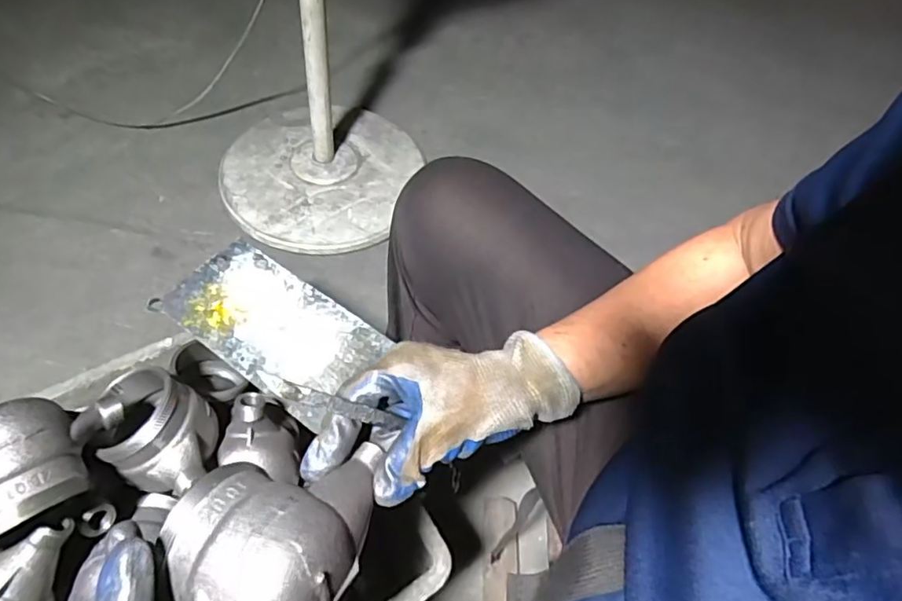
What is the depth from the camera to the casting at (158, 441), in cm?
47.0
